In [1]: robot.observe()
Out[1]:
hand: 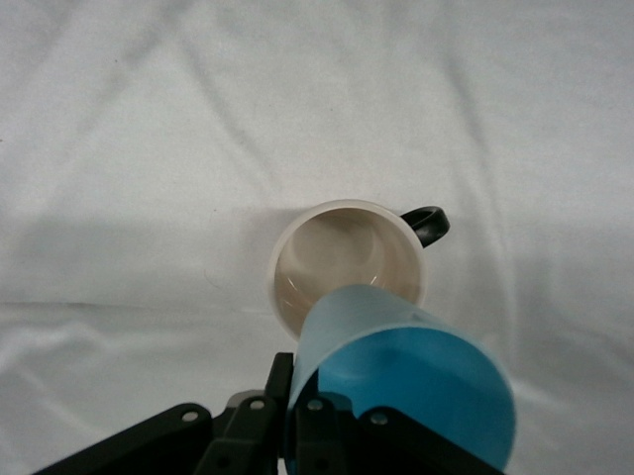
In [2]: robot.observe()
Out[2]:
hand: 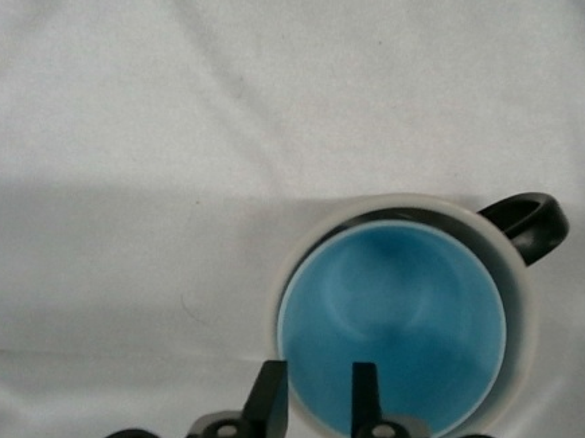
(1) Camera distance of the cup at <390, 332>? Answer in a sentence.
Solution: The image puts the cup at <390, 332> at a depth of 226 mm.
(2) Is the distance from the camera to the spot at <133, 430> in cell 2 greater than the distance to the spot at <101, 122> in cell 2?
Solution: no
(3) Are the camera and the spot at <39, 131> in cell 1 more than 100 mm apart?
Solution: yes
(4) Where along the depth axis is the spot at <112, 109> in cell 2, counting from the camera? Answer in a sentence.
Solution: The spot at <112, 109> in cell 2 lies at roughly 259 mm from the camera.
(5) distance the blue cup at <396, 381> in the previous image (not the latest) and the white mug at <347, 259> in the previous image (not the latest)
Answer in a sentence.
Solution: Going straight from the blue cup at <396, 381> in the previous image (not the latest) to the white mug at <347, 259> in the previous image (not the latest) covers 127 mm.
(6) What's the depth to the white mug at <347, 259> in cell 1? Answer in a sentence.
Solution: The white mug at <347, 259> in cell 1 has a depth from the camera of 305 mm.
